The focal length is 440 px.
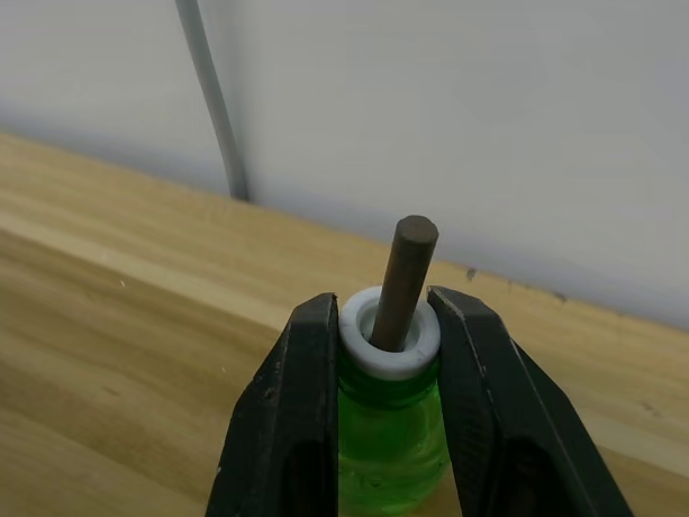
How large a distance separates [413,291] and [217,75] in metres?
0.145

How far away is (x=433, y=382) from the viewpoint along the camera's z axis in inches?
3.40

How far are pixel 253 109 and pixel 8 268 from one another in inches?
4.45

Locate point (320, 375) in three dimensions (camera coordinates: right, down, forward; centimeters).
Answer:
(-0.4, 1.8, 6.8)

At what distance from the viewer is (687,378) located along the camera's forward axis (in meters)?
0.143

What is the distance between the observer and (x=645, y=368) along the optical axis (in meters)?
0.144

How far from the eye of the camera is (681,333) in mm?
154

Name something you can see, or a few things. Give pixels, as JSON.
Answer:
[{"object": "tiny translucent green wick bottle", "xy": [389, 423]}]

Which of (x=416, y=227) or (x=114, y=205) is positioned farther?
(x=114, y=205)

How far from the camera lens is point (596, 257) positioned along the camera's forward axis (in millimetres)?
163

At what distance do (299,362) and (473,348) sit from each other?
1.12 inches

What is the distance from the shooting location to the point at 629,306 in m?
0.171

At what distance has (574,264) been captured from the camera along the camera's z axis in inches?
6.66

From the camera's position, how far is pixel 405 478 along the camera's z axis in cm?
9.9

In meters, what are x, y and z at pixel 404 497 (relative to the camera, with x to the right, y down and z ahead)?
(0.014, 0.056, 0.102)

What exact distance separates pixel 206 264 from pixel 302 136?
2.58 inches

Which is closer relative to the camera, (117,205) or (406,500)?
(406,500)

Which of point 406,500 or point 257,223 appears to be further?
point 257,223
